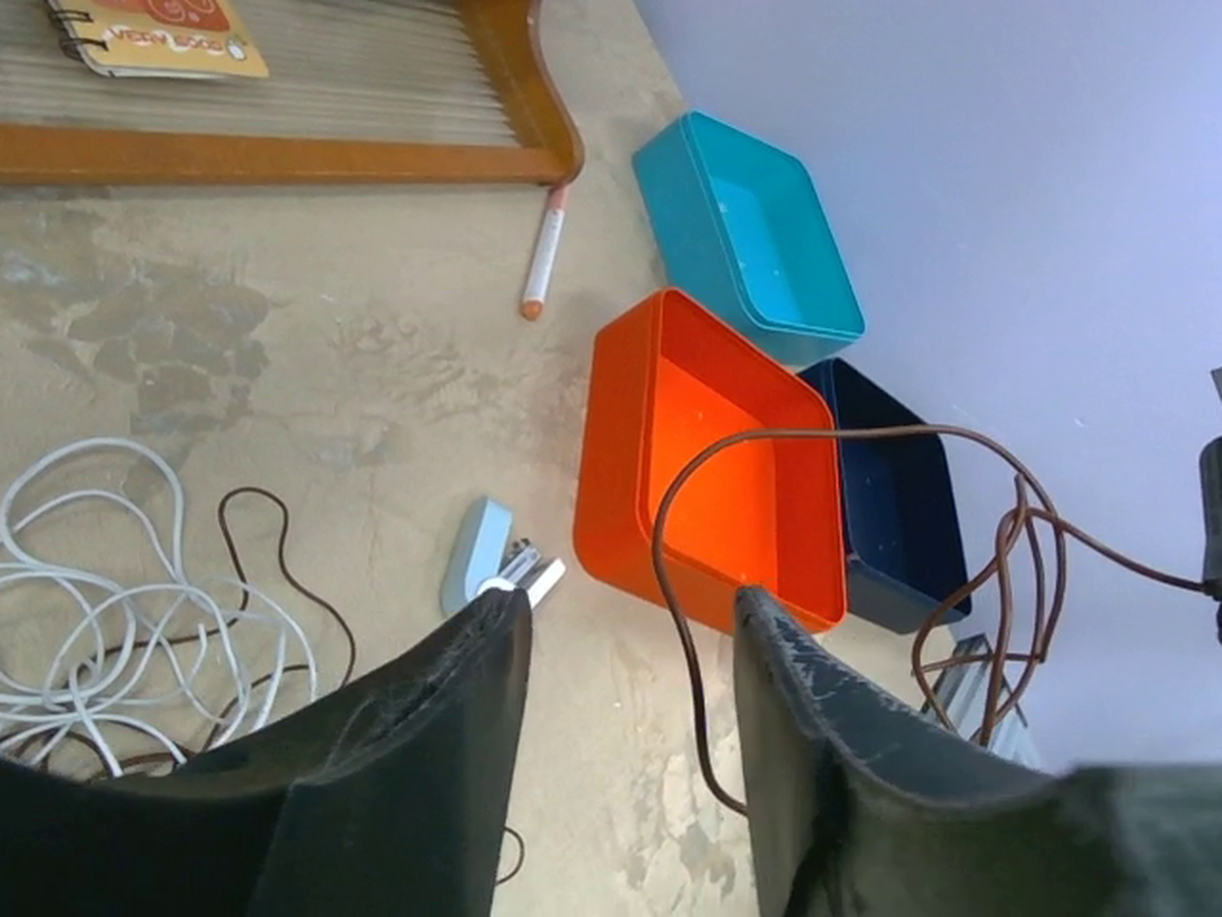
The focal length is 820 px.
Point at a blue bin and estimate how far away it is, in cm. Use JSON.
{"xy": [779, 291], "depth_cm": 75.3}
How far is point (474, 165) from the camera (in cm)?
48.1
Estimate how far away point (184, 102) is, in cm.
37.2
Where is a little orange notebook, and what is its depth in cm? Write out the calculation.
Location: (178, 39)
Endpoints: (63, 39), (251, 39)
Apparent size = 251 - 63 = 188 px
Real size ~ 8.1 cm
Distance from the camera = focal length * real size / apparent size = 820 * 8.1 / 188 = 35.3 cm
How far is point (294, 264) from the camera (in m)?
0.396
